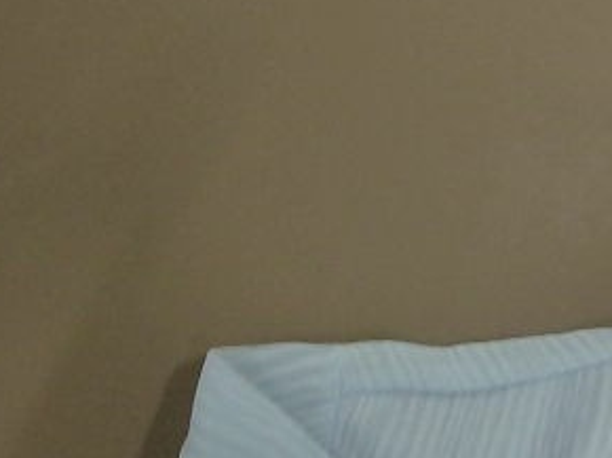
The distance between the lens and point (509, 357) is 0.34 metres.
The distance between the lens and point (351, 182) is 0.34 metres.
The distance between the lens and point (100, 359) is 0.29 metres.
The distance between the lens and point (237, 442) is 0.29 metres.
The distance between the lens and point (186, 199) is 0.32 metres.
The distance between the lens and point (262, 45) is 0.35 metres.
